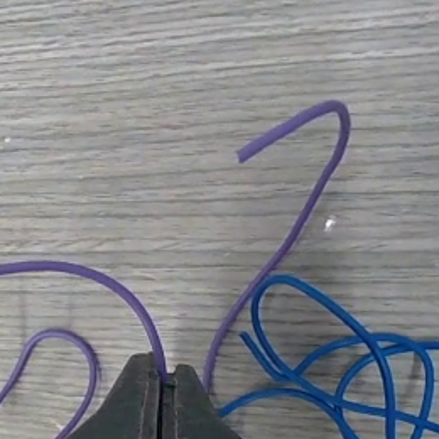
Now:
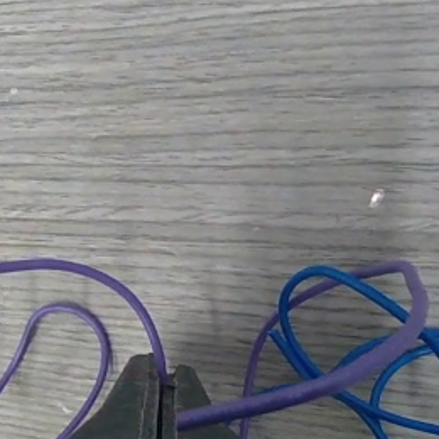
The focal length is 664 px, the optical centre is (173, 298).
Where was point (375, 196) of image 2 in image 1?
[329, 222]
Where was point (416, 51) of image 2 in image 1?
[356, 99]
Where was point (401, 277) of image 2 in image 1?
[354, 291]
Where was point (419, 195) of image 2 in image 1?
[366, 219]
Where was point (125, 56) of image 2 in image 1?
[107, 107]
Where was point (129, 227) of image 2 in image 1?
[114, 256]
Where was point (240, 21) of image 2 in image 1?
[207, 76]
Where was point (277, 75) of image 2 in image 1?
[240, 121]
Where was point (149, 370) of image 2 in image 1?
on the gripper
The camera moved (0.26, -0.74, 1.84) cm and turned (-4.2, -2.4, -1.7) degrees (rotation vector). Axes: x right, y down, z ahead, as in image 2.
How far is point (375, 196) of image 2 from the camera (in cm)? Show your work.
Match in image 1: (329, 222)
Lens distortion: small
Without the rotation = (329, 222) rotated by (4.2, 2.4, 1.7) degrees = (364, 176)
Shift in y = 176 - 196 = -20 px
Pixels from centre = 176 - 298 = -122 px
Depth = (focal length * move down - pixels from centre * move ahead) / shift = (664 * (-0.74) - (-122) * 1.84) / (-20) = (-491.36 - (-224.48)) / (-20) = -266.88 / (-20) = 13.3 cm
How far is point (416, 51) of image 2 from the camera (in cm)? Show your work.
Match in image 1: (356, 99)
Lens distortion: small
Without the rotation = (356, 99) rotated by (4.2, 2.4, 1.7) degrees = (398, 48)
Shift in x = 398 - 416 = -18 px
Pixels from centre = 398 - 173 = 225 px
Depth = (focal length * move right - pixels from centre * move ahead) / shift = (664 * 0.26 - 225 * 1.84) / (-18) = (172.64 - 414) / (-18) = -241.36 / (-18) = 13.4 cm
